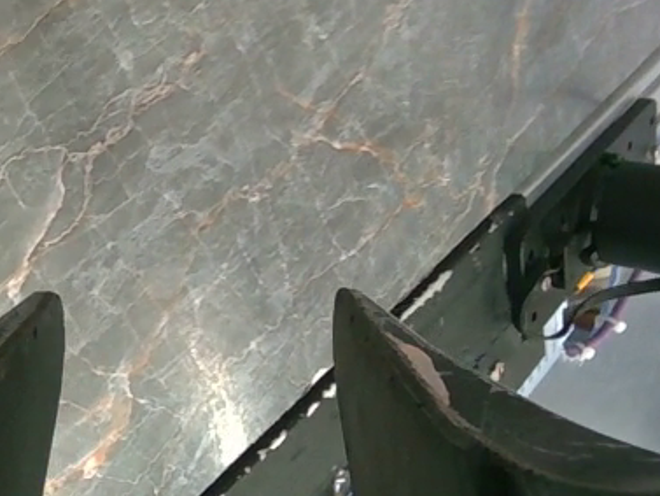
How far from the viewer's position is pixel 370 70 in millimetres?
294

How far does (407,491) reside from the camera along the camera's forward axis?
99 millimetres

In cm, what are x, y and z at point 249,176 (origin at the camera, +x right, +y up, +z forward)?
(-2.7, 2.4, 25.1)

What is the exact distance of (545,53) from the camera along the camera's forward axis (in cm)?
41.4

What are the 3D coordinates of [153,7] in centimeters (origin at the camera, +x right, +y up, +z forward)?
(-5.0, 6.8, 20.6)

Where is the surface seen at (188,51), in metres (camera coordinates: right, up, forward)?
(-0.042, 0.058, 0.220)

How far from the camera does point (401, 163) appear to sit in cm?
32.4

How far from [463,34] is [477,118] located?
0.140ft

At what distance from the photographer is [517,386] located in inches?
18.05

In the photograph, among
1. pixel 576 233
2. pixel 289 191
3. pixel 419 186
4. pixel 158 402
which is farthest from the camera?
pixel 576 233

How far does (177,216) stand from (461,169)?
17.5 cm

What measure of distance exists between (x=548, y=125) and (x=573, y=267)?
0.086m

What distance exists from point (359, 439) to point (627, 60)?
45.0 centimetres

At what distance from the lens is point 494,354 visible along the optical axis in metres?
0.428

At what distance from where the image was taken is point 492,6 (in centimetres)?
35.9

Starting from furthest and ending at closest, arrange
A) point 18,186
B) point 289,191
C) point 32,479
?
point 289,191 > point 18,186 > point 32,479

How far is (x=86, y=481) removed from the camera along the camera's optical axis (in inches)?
8.72

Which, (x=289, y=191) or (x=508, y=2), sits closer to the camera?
(x=289, y=191)

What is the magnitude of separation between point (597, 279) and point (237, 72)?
14.38 inches

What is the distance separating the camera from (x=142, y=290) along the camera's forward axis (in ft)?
0.736

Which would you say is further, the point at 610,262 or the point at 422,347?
the point at 610,262

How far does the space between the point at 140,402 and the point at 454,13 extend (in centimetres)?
21.2
